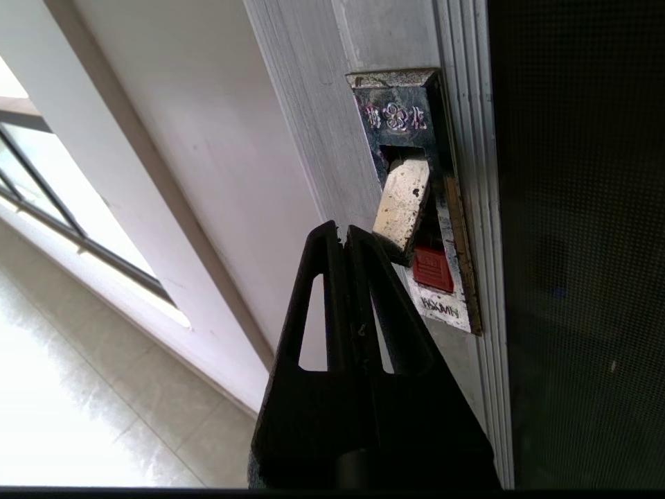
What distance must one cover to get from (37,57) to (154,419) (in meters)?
1.560

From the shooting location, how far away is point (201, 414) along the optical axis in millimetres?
1858

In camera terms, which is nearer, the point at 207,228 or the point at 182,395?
the point at 207,228

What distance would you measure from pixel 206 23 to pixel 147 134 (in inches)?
14.58

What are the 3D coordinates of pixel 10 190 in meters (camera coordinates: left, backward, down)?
(2.194, -2.920, -0.400)

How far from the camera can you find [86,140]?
3.096ft

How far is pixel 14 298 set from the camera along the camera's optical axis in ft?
9.801

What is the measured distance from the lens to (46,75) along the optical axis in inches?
33.53

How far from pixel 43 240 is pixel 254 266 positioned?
256.5 centimetres

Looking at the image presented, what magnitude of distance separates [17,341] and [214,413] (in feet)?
5.361

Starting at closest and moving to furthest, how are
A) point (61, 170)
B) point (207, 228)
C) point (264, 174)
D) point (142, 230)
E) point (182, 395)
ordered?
point (264, 174), point (207, 228), point (142, 230), point (61, 170), point (182, 395)

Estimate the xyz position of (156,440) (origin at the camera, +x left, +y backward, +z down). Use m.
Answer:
(0.733, -1.820, 0.795)

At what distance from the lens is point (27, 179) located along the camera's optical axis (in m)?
2.193

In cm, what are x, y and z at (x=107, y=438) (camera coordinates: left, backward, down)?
(98.6, -190.0, 82.8)

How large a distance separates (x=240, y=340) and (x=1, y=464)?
1697 mm

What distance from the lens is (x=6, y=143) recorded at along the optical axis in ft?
6.502

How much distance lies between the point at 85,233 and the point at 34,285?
1.355 metres

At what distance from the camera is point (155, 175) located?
0.850 m

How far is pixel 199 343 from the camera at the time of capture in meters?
1.579

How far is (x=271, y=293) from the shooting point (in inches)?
35.70

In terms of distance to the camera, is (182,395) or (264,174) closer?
(264,174)

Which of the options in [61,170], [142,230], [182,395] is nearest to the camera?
[142,230]

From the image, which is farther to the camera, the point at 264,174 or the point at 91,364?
the point at 91,364
